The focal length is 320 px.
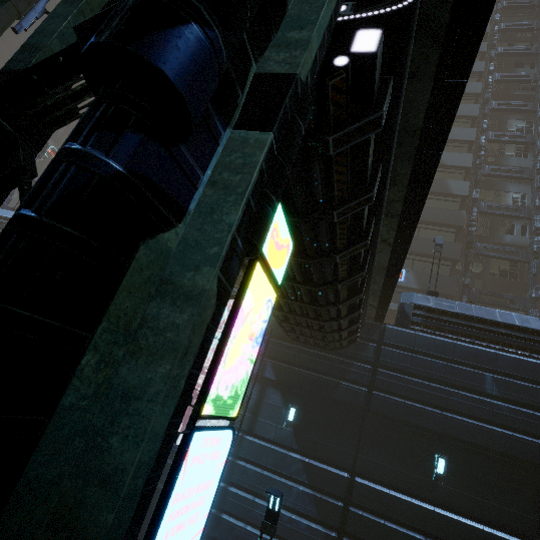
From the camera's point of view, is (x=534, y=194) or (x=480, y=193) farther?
(x=480, y=193)

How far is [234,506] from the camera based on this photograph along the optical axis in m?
11.9

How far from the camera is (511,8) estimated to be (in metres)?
36.3

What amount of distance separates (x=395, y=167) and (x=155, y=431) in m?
5.98

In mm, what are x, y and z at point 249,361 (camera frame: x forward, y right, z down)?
(2769, -173, 796)

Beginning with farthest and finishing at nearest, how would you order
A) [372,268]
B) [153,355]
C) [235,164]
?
1. [372,268]
2. [235,164]
3. [153,355]

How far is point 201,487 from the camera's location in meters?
2.32

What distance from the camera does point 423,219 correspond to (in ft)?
85.0

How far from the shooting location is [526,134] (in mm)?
28583

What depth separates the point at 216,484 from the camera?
260cm

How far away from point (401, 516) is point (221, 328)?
10.00 meters

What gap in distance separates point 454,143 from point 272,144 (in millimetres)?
33268

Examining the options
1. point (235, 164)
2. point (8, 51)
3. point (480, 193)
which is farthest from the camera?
point (8, 51)

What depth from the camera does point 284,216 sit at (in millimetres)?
2871

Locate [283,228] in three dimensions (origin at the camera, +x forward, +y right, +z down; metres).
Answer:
(2.91, 0.12, -0.37)

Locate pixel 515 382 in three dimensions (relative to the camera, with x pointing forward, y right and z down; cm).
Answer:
(1167, 921, 421)

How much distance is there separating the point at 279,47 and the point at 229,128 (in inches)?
50.3

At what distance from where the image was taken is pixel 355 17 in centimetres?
333

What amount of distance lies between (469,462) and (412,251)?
16.6 metres

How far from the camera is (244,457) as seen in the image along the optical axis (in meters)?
12.6

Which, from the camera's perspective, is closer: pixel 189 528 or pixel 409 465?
pixel 189 528

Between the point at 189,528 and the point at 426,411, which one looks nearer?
the point at 189,528

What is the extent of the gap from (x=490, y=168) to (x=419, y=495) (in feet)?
90.3
